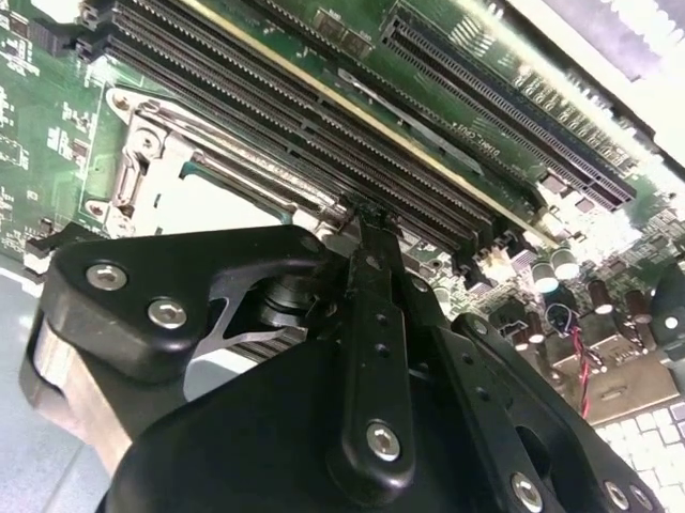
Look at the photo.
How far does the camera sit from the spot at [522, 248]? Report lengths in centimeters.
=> 13.5cm
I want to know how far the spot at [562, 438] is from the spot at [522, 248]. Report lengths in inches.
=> 2.5in
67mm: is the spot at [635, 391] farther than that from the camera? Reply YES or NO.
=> YES
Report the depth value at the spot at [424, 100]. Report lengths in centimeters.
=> 12.4cm
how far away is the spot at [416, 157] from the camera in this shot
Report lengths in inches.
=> 5.3in
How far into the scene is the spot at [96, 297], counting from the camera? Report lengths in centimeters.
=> 6.6cm
